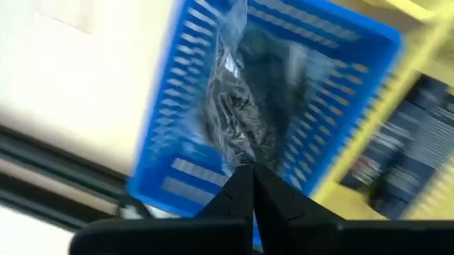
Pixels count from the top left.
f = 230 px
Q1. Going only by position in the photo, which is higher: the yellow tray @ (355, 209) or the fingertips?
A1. the fingertips

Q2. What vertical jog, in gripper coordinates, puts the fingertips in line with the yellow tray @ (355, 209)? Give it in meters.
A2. 0.067m down

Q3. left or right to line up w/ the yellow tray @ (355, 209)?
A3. right

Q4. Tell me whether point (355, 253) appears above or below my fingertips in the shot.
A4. below

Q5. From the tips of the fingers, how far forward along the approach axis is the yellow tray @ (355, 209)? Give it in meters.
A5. about 0.054m

